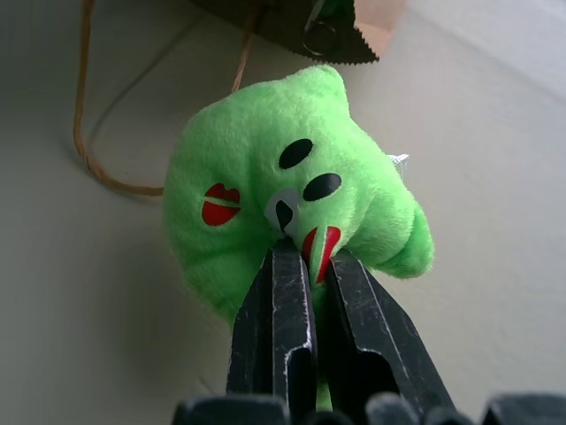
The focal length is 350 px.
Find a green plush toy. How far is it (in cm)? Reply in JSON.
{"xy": [274, 161], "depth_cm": 9.4}
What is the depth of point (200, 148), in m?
0.10
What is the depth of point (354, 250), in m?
0.09
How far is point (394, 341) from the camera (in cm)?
6.1
